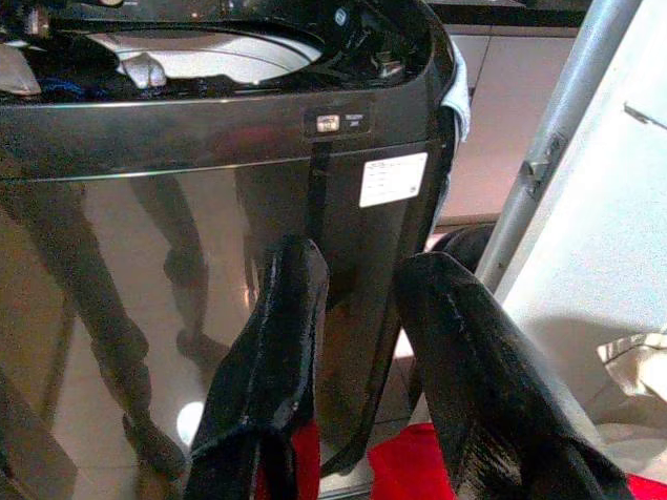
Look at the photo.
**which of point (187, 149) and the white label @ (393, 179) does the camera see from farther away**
The white label @ (393, 179) is farther.

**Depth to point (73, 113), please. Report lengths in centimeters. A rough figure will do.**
Point (73, 113) sits about 28 cm away.

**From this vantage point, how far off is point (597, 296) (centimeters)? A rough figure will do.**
About 32 cm from the camera.

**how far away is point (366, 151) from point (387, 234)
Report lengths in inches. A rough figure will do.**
It's about 4 in.

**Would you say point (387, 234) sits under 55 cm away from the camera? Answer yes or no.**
Yes.

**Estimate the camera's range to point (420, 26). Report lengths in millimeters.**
Somewhere near 360 mm.

